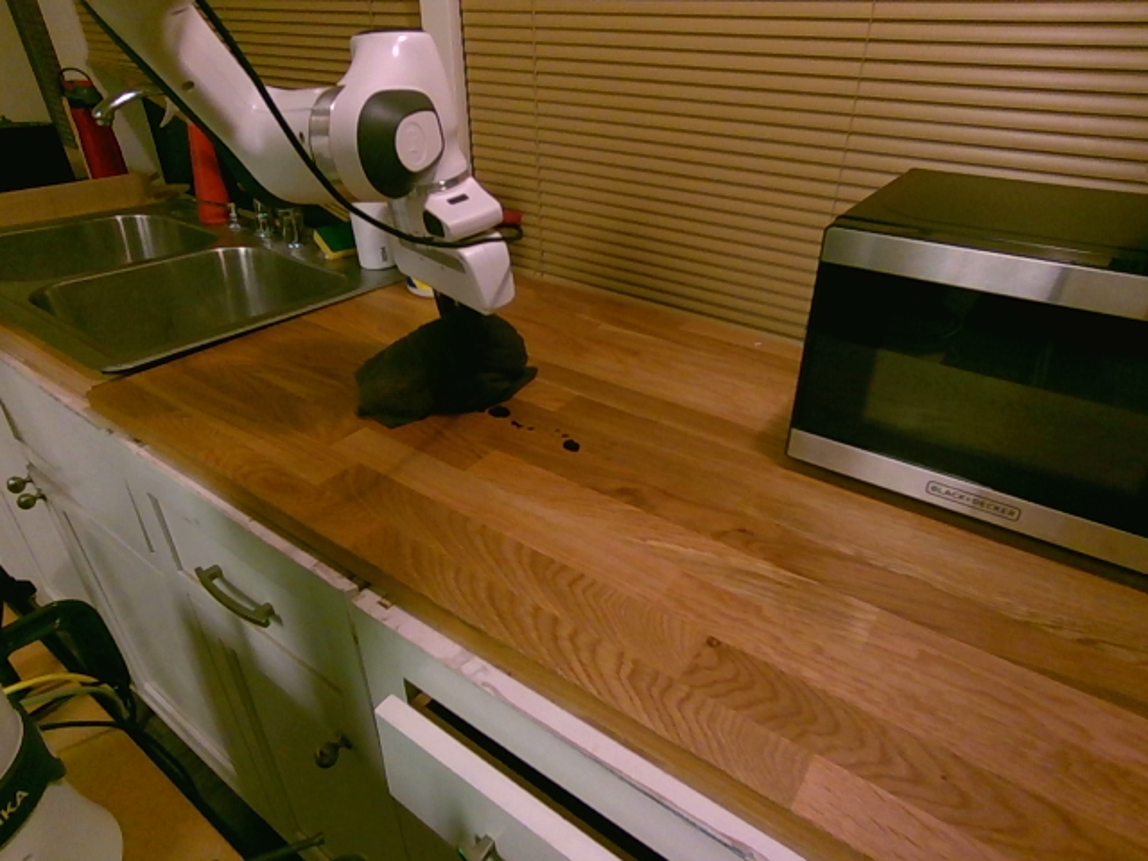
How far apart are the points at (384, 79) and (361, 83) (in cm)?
2.2
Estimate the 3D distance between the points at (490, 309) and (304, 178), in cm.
19.9
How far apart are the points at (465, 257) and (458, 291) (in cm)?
6.6
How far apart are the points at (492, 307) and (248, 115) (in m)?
0.259
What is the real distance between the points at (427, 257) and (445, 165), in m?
0.110
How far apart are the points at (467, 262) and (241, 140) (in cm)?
20.9
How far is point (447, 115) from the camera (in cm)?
65.2
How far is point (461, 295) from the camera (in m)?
0.722
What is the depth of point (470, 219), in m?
0.658
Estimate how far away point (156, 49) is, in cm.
49.2
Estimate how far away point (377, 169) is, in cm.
57.2
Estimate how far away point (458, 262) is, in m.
0.701
